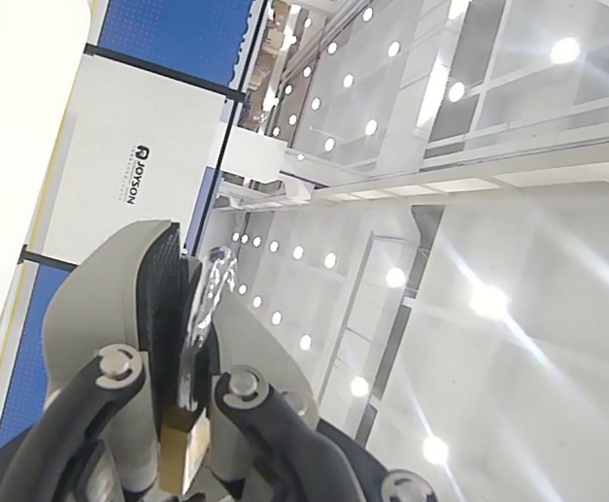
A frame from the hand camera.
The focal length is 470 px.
The camera is separated from the surface at (443,439) by 7.66 metres.
The depth of the surface at (296,273) is 9.54 metres.
Of the surface at (366,79) and the surface at (80,184), the one sitting further away is the surface at (366,79).
Straight-line distance, the surface at (366,79) to the surface at (80,184): 6.53 metres.
The range from the camera to the surface at (353,301) is 8.67 metres.
